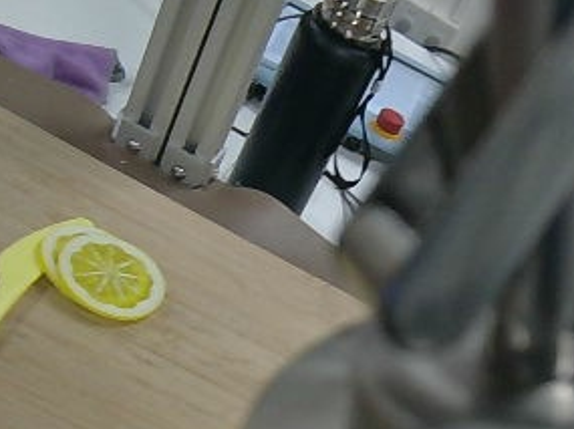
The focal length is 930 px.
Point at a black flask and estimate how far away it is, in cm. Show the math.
Position in the image: (337, 49)
Edges: (281, 67), (358, 106)
Size in pixels = √((358 - 281)² + (106 - 67)²) = 86 px
Real size ≈ 6.7 cm
Distance from the camera = focal length × real size / size in pixels = 930 × 6.7 / 86 = 72.5 cm
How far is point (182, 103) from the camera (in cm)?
58.8
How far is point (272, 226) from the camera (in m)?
0.625
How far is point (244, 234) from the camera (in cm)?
60.6
